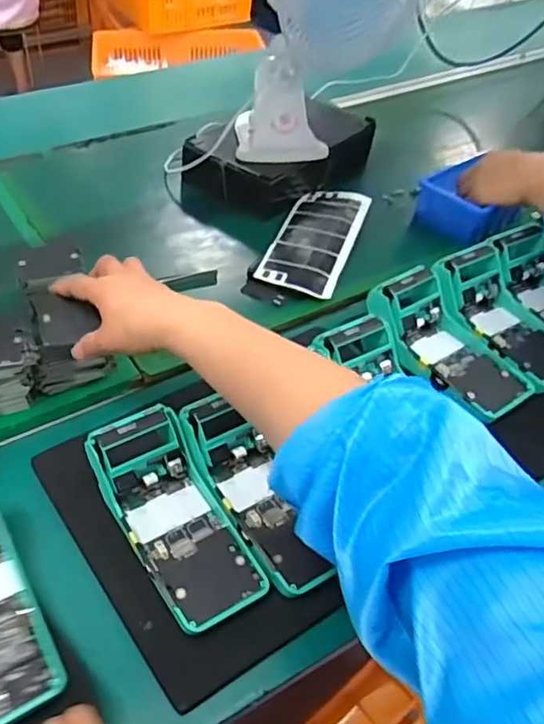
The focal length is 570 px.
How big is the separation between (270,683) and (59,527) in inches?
8.05

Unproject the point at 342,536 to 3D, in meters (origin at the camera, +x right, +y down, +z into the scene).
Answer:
(0.039, 0.104, 0.333)

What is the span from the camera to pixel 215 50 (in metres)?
2.18

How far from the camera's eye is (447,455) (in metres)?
0.30

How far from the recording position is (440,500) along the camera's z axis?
0.951 ft

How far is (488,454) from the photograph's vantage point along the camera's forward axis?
33.8 centimetres

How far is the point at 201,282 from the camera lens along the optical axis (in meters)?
0.68

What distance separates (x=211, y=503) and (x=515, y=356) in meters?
0.36

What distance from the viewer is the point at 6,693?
316mm

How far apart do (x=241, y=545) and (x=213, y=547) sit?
0.85 inches

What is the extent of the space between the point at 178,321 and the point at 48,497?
0.20m

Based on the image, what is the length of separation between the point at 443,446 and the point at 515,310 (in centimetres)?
41.5

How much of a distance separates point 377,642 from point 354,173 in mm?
710

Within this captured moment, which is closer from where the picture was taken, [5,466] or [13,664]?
[13,664]

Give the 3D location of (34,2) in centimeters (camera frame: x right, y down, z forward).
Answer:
(-81.8, -120.3, 195.4)

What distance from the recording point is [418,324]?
24.42 inches

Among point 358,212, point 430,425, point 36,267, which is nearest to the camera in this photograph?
point 430,425

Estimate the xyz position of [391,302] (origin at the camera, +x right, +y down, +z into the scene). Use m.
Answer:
(0.111, -0.054, 0.603)

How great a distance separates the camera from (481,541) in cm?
27.4

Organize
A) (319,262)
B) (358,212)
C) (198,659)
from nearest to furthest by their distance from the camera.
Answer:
(198,659), (319,262), (358,212)

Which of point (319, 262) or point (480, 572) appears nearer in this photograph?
point (480, 572)

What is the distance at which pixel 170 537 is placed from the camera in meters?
0.43

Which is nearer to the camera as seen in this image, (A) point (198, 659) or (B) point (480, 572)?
(B) point (480, 572)
